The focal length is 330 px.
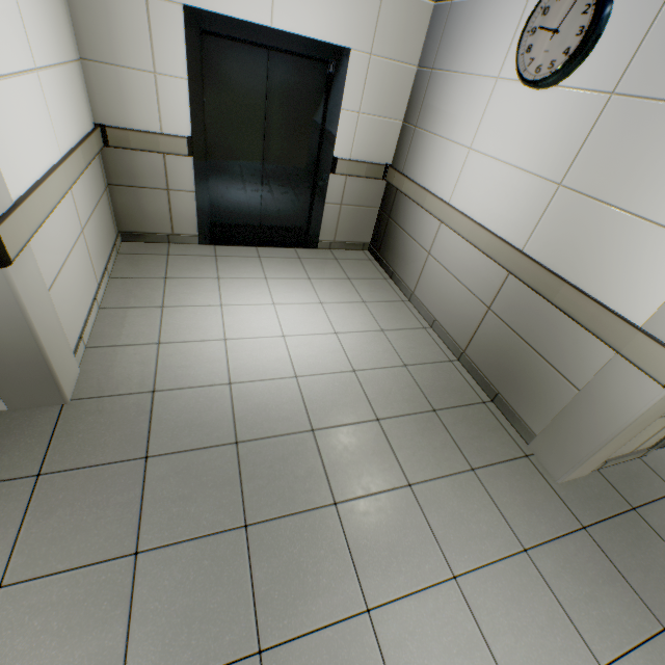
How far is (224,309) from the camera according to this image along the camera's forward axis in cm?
313

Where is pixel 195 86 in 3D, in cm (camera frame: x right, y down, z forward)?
(-126, -227, 307)

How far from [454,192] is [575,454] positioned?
7.72ft

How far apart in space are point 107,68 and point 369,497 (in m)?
3.98

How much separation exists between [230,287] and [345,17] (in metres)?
2.76

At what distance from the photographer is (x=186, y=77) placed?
9.95 feet

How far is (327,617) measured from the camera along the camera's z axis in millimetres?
1510

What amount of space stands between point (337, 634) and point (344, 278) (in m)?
3.23

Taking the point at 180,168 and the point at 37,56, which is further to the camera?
the point at 180,168

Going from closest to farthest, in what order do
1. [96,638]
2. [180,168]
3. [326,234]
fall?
[96,638] → [180,168] → [326,234]

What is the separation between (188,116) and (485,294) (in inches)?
128

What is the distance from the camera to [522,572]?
181cm

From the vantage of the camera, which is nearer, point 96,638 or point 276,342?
point 96,638

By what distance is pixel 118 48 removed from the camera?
110 inches

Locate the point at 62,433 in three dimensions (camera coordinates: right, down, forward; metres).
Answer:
(-1.57, 0.59, 1.94)

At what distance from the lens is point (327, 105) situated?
3.49 m

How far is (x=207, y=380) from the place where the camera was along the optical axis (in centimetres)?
243

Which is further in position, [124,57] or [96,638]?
[124,57]

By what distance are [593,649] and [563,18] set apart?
3510 millimetres

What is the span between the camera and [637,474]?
2.49m

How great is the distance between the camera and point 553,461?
232 cm

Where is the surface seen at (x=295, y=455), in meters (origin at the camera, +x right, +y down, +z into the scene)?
(-0.23, 0.78, 2.10)

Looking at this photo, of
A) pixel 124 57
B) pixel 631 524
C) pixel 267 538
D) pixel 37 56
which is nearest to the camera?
pixel 267 538
